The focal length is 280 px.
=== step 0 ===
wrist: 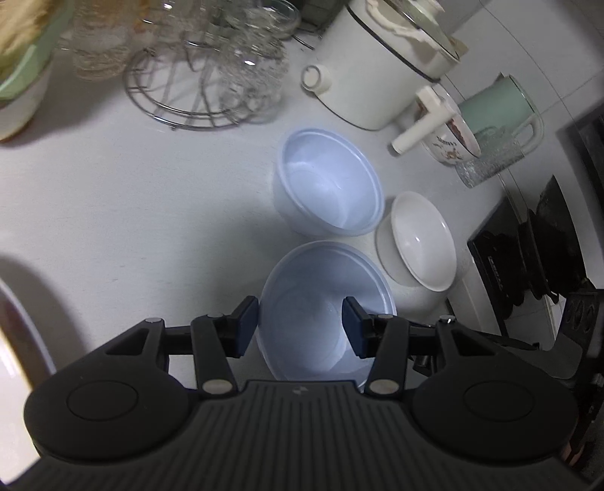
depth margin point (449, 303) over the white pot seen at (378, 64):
6.9 centimeters
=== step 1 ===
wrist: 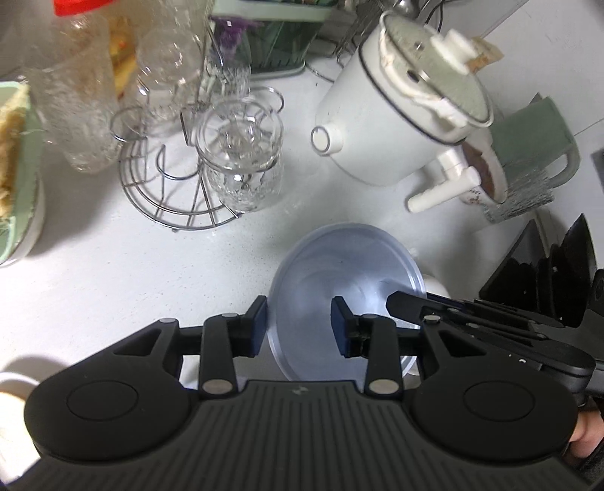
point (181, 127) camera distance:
28.7 centimeters
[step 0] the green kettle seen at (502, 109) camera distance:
48.3 centimeters
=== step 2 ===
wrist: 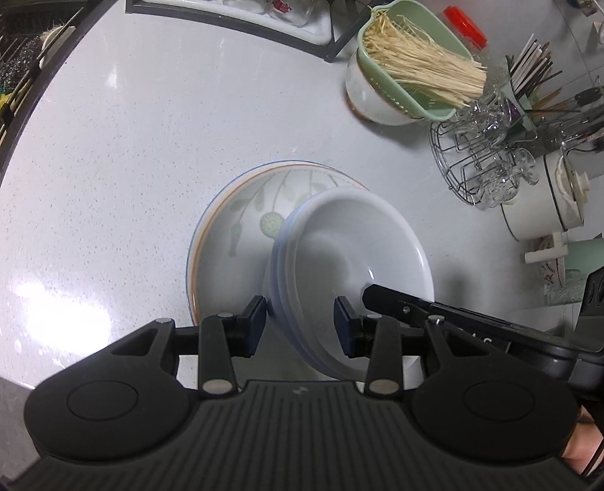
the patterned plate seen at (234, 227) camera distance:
19.5 centimeters
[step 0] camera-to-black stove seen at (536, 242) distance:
45.9 centimeters
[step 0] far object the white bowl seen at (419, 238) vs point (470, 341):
The white bowl seen at (419, 238)
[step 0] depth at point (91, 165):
18.4 centimeters
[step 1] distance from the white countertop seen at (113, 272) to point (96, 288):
2.4 centimeters
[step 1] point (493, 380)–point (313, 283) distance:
14.4 centimeters
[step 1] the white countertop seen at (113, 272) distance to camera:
22.2 centimeters
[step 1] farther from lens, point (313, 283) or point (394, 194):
Point (394, 194)
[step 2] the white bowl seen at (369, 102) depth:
28.0 centimeters
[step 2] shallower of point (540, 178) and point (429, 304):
Point (429, 304)
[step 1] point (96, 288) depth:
21.1 centimeters
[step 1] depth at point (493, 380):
5.4 centimeters
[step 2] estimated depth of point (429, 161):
38.3 centimeters
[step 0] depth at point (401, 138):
36.8 centimeters
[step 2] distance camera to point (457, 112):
37.0 centimeters
